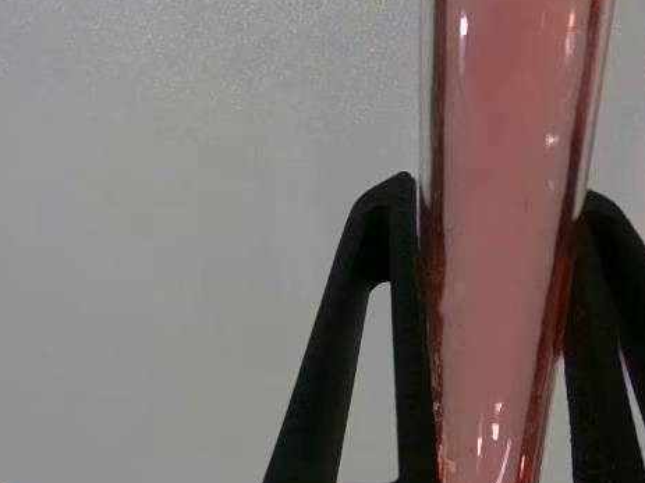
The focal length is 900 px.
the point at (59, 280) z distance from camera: 29.0 cm
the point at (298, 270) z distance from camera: 24.6 cm
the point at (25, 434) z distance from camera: 38.1 cm
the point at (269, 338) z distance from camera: 27.4 cm
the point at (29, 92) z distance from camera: 23.3 cm
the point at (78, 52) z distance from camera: 21.7 cm
